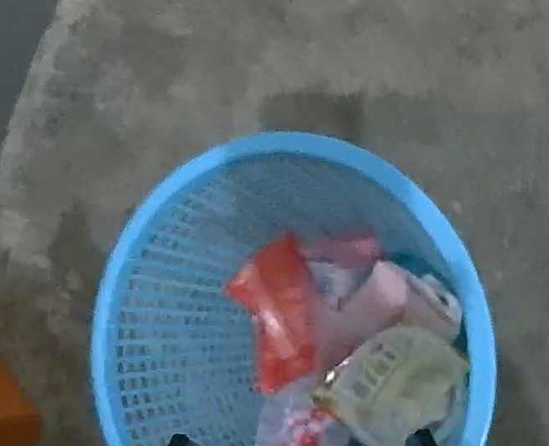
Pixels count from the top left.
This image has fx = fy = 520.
Input: From where the camera stands, is the spot at pixel x=125, y=421 or the spot at pixel x=38, y=342 closer?
Output: The spot at pixel x=125, y=421, by the look of it.
Input: Next, the distance between the spot at pixel x=54, y=7 and the spot at pixel x=125, y=421. In m, please.
Output: Just about 0.881 m.
Input: Give me the depth of the spot at pixel x=54, y=7. In m, please.
Output: 0.897 m, roughly.
Input: The spot at pixel x=389, y=20 is how far from the camera, in m?
Output: Looks like 0.519 m.
Input: Please tell me the depth of the spot at pixel x=359, y=13 as seen from the camera. In m, please.
Output: I'd estimate 0.539 m.
Input: From this vantage point, how far off is the spot at pixel x=451, y=129, in m?
Output: Looks like 0.459 m.
